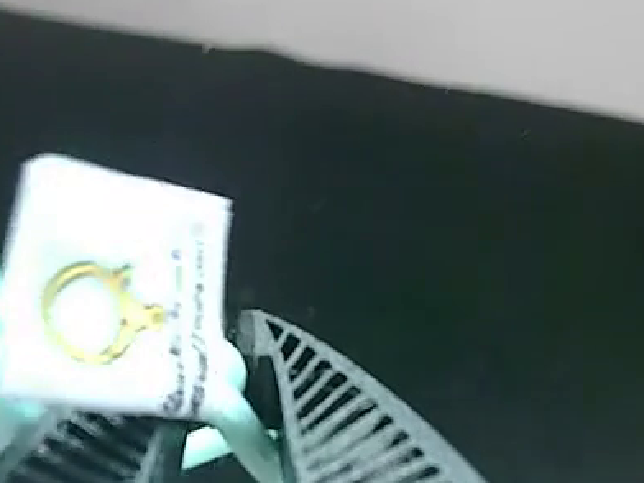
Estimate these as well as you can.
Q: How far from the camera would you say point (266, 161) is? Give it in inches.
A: 18.6 inches.
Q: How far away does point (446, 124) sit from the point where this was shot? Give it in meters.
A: 0.488 meters.
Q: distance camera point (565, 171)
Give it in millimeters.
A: 447 millimeters.
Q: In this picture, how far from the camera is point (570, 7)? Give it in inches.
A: 18.1 inches.
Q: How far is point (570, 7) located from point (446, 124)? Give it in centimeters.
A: 10.0 centimeters.
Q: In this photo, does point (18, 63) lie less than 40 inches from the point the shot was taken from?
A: Yes.
